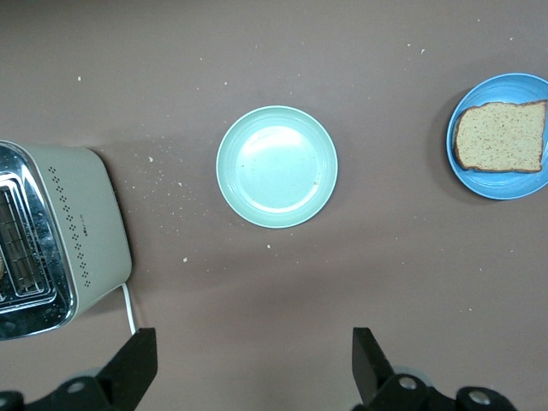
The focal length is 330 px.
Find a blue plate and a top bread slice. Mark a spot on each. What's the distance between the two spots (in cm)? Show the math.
Blue plate: pixel (276, 156), depth ≈ 55.5 cm
Top bread slice: pixel (497, 134), depth ≈ 52.6 cm
Offset across the image ≈ 35.4 cm
Depth offset = 55.5 - 52.6 = 2.9 cm
Total distance = √(offset across the image² + depth offset²) = √(35.4² + 2.9²) = 35.5 cm
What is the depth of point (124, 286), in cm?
59.4
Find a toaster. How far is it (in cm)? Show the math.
Location: (65, 256)
Edges: (65, 147), (65, 324)
Span in pixels = 324 - 147 = 177 px
True span ≈ 24.6 cm
Distance from the camera = focal length × true span / span in pixels = 330 × 24.6 / 177 = 45.9 cm
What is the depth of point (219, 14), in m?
0.531
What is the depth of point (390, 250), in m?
0.578
